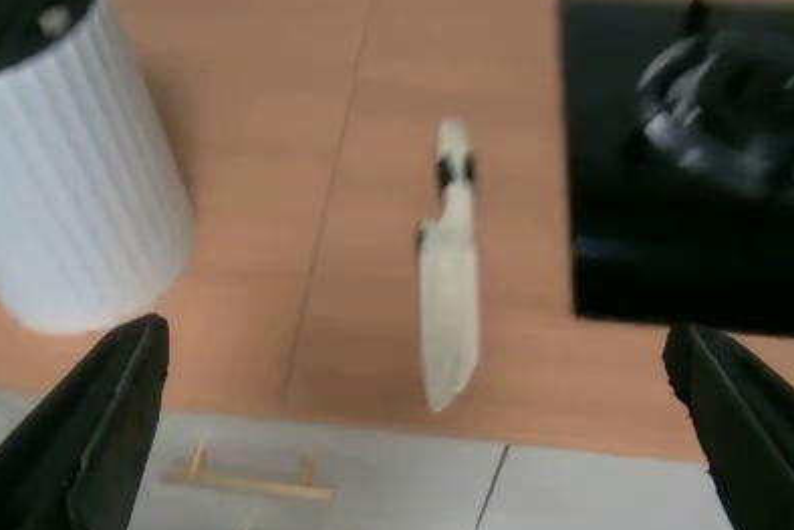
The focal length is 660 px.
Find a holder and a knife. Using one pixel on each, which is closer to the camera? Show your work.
Holder: pixel (35, 164), depth ~ 34.2 cm
Knife: pixel (450, 295), depth ~ 47.3 cm
Compare the depths: 34.2 < 47.3
Closer: holder
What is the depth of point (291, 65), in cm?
62.1
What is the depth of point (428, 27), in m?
0.651
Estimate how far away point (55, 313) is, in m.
0.438
